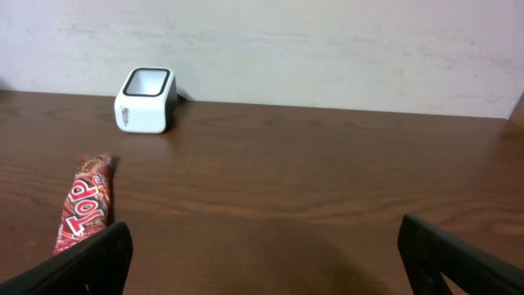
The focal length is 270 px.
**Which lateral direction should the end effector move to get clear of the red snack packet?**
Right

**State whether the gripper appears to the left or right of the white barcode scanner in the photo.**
Right

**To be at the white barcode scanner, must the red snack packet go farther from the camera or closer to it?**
Farther

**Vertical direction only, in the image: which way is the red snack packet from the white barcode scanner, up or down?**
Down

